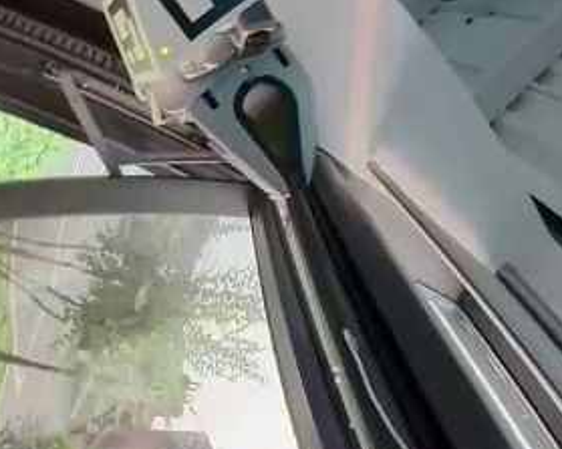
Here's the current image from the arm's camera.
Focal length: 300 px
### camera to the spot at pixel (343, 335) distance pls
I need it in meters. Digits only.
0.190

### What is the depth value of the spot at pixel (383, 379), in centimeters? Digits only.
16.0

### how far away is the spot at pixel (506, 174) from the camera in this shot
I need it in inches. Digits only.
22.0

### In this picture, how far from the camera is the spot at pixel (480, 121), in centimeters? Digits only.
49.4

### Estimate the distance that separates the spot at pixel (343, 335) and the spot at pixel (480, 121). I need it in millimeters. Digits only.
513

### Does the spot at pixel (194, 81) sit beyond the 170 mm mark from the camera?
yes

